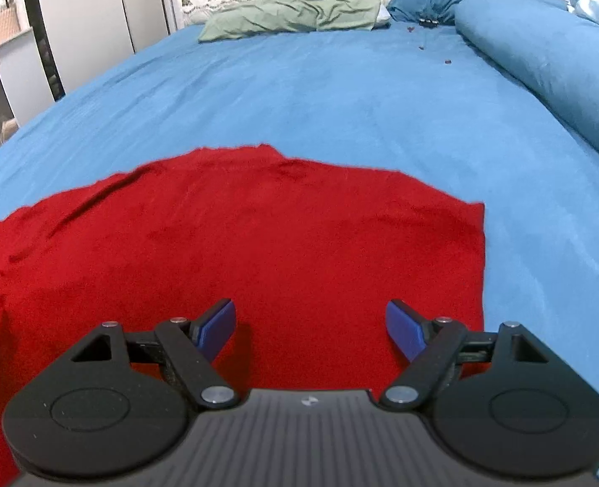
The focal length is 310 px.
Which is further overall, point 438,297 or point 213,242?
point 213,242

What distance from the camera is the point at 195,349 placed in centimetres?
7.9

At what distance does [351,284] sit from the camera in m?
0.191

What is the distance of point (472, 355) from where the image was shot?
0.083 meters

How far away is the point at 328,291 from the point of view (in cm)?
19.1

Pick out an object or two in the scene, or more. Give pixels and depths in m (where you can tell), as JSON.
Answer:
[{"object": "rolled blue duvet", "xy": [556, 68]}, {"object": "sweater", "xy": [261, 240], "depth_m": 0.229}, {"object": "green pillow", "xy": [291, 14], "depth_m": 0.807}]

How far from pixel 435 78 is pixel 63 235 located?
60.3cm

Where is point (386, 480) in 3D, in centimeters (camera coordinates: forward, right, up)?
(3.7, 1.3, -3.7)

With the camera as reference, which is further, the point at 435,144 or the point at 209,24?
the point at 209,24

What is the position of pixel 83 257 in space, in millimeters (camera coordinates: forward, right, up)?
(239, -200, -14)

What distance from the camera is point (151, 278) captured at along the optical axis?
0.211 meters

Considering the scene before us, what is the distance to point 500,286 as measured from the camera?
0.598 feet

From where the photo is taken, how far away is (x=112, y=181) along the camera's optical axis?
29.7 cm

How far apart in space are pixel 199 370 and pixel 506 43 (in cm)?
65.1

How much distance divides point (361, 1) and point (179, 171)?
0.921 meters

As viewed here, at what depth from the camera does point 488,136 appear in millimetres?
316

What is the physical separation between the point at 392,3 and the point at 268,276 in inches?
48.48

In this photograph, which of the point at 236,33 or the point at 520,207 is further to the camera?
the point at 236,33
